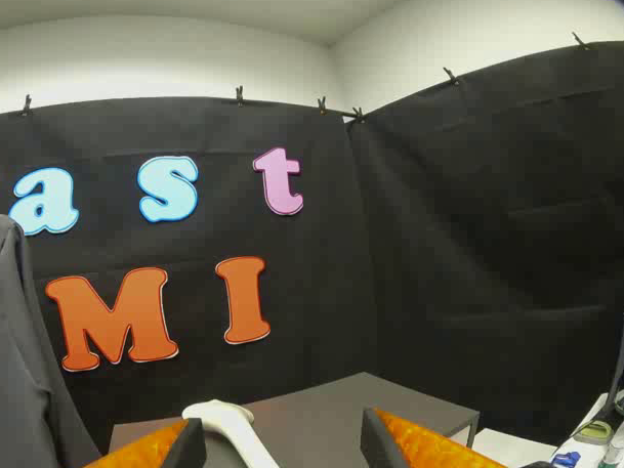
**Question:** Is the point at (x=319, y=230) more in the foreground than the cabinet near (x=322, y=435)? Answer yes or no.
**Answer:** no

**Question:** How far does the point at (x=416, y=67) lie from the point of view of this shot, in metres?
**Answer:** ~1.45 metres

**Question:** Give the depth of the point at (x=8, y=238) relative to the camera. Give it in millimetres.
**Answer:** ~296 millimetres

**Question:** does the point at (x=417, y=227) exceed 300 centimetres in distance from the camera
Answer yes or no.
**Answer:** no

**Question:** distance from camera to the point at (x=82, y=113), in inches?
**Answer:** ~36 inches

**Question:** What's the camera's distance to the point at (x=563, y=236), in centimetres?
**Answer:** ~79 centimetres

